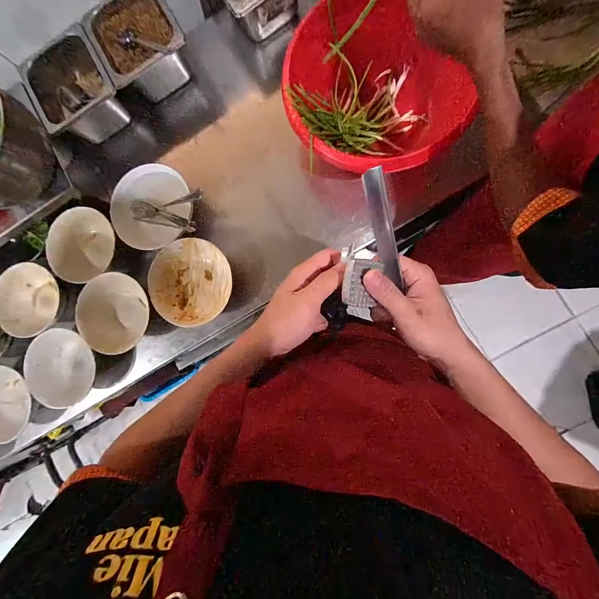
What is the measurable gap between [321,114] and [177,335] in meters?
0.510

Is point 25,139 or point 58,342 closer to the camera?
point 25,139

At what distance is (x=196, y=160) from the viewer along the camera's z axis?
61.9cm

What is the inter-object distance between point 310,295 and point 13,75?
0.805m

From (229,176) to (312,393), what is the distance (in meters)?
0.483

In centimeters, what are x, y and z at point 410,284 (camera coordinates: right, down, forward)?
(11.0, -1.5, 29.4)

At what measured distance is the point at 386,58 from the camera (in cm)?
54.7

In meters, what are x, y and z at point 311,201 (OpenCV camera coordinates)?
(0.024, -0.199, 0.594)

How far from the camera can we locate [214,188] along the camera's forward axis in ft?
1.955

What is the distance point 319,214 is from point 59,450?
1.359 meters

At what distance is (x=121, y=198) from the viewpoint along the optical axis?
58.6cm

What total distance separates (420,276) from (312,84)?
1.330 ft

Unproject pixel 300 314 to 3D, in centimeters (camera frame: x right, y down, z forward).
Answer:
(0.1, 1.4, 28.3)

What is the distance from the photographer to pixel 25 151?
523 mm

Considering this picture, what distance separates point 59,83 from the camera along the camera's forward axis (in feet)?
1.970

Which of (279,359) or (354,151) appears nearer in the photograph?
(279,359)

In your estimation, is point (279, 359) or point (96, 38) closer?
point (279, 359)

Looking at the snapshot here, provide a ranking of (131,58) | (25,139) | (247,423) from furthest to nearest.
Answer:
(131,58)
(25,139)
(247,423)

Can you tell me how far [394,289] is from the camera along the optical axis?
272 millimetres

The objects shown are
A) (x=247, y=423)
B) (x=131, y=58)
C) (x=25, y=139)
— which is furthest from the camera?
(x=131, y=58)

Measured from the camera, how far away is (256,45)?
0.631 metres

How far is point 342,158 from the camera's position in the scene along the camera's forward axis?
46.8 cm

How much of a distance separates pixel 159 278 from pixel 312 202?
347mm
